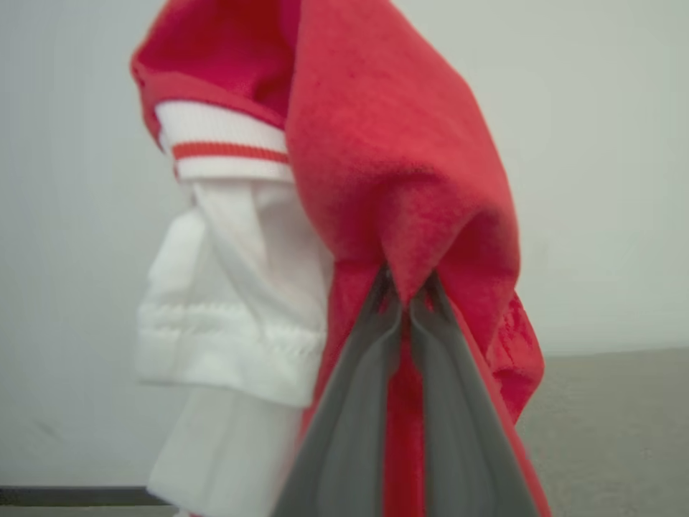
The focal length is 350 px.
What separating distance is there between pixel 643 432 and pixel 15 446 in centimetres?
93.6

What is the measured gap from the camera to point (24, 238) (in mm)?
501

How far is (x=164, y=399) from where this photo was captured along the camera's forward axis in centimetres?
60.9

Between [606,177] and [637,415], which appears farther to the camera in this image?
[606,177]

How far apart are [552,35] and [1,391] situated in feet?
3.086

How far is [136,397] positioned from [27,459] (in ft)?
0.873

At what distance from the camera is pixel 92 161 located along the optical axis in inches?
18.08

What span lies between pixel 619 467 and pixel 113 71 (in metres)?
0.646

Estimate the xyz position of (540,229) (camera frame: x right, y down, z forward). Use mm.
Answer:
(276, -41, 467)

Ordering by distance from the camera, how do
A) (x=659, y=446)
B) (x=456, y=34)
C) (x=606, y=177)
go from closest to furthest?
1. (x=659, y=446)
2. (x=456, y=34)
3. (x=606, y=177)

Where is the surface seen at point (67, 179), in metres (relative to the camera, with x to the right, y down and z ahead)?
(-0.340, -0.097, 0.469)

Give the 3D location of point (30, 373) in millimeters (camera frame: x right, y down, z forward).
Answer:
(-484, 178, 588)

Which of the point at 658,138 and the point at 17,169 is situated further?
the point at 17,169

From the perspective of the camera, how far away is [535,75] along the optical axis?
1.283ft

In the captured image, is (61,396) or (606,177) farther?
(61,396)

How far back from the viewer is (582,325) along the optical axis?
1.718ft

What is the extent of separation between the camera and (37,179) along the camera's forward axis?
0.469 meters

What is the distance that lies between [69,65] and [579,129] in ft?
1.988

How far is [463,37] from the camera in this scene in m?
0.380

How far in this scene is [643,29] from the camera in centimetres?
35.8

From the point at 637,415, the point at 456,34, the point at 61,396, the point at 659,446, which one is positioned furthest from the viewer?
the point at 61,396

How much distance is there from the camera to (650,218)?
452 mm

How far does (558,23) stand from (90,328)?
0.738 metres
